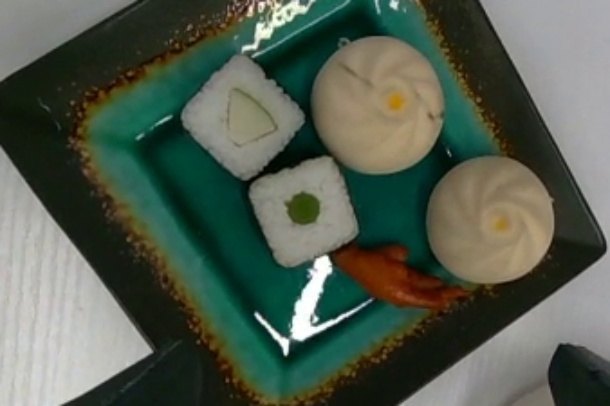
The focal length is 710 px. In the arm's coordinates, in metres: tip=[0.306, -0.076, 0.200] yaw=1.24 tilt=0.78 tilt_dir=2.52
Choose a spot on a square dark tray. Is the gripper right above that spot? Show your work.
Square dark tray: pixel (44, 105)
Spot straight below the gripper: (275, 268)
Error right in the image ≈ -0.092 m
Error up in the image ≈ 0.069 m
Image right, in the arm's axes = (cos(yaw), sin(yaw)) = (cos(1.24), sin(1.24)) = (0.325, 0.946)
Image up, in the arm's axes = (-sin(yaw), cos(yaw)) = (-0.946, 0.325)
Move = error right * image right + error up * image up = -0.092 * (0.325, 0.946) + 0.069 * (-0.946, 0.325) = (-0.095, -0.065) m
Target = tip + move = (0.306, -0.076) + (-0.095, -0.065) = (0.211, -0.141) m
Distance to move = sqrt((-0.095)^2 + (-0.065)^2) = 0.115 m
Lined up (within 0.02 m)? 0.115 >= 0.02, so no
